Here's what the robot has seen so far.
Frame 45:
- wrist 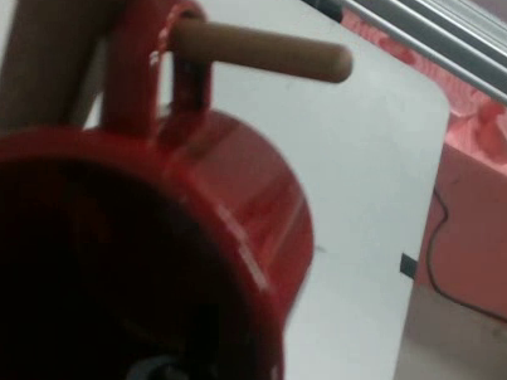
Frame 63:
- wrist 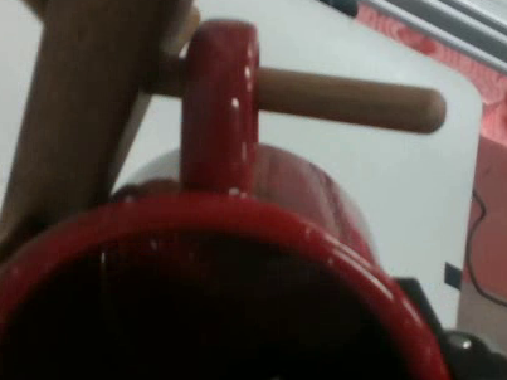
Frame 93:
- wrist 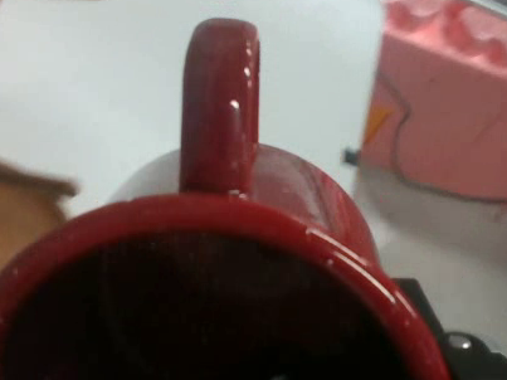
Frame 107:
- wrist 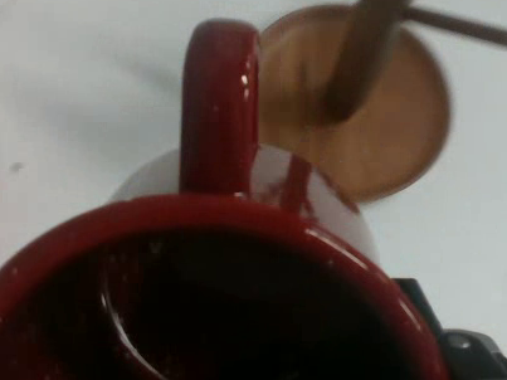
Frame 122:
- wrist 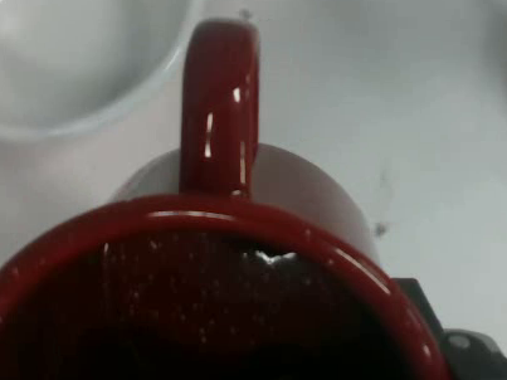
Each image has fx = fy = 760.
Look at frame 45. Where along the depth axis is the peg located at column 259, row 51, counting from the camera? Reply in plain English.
About 6.8 inches from the camera.

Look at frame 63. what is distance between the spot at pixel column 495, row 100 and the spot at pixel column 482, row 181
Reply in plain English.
Close to 4.8 inches.

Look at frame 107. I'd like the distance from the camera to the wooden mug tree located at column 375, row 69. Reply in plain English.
17.9 inches.

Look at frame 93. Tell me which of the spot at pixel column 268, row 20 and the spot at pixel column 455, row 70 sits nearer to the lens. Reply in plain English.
That's the spot at pixel column 268, row 20.

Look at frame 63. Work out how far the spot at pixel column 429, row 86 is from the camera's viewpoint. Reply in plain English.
Maybe 24.8 inches.

